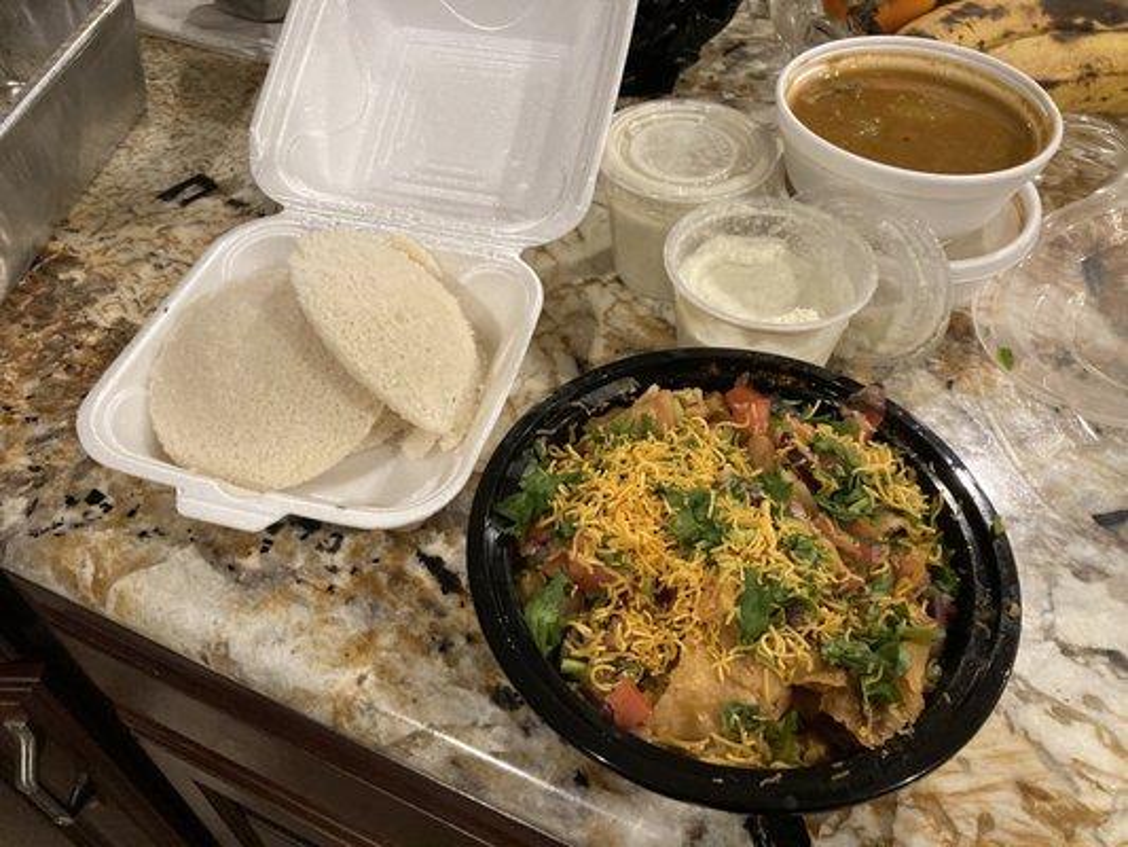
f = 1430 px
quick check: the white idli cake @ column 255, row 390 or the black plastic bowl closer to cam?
the black plastic bowl
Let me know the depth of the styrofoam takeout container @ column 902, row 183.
22.2 inches
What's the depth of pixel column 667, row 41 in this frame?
27.0 inches
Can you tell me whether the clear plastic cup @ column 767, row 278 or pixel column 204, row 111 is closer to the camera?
the clear plastic cup @ column 767, row 278
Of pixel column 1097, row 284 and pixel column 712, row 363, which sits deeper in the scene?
pixel column 1097, row 284
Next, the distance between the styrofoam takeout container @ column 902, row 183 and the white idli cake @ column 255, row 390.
10.3 inches
